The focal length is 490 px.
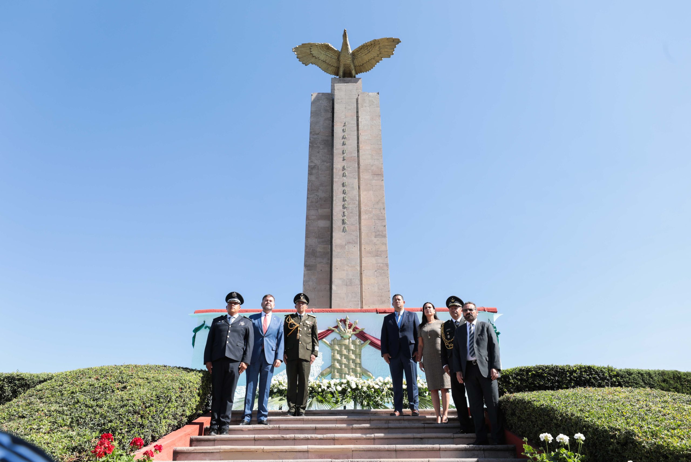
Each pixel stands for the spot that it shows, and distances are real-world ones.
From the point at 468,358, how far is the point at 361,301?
27.2 feet

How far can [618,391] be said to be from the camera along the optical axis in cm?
573

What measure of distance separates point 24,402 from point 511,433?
17.7 ft

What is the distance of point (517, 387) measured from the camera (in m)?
7.02

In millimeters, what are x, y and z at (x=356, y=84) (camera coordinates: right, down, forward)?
(371, -5097, 16984)

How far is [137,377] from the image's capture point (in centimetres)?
595

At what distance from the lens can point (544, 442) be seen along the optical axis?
4.97 m

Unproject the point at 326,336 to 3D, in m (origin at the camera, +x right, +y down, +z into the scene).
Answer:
(-0.34, 1.85, 8.55)

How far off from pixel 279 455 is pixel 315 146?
40.2 feet

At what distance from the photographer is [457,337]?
5918 mm

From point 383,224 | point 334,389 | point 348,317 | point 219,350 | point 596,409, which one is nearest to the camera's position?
point 596,409

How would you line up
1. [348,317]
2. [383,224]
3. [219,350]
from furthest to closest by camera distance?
[383,224], [348,317], [219,350]

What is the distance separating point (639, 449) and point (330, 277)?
444 inches

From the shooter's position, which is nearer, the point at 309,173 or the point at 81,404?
the point at 81,404

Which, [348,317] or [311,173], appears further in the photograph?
[311,173]

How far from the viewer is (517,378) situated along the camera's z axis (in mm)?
7035

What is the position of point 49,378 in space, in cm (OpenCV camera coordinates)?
(-480, 240, 790)

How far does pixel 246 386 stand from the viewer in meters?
6.83

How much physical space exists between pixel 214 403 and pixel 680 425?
4.86 metres

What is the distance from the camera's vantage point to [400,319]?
22.4 ft

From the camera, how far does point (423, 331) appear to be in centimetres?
670

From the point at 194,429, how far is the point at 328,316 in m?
3.37

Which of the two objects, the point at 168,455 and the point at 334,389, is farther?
the point at 334,389
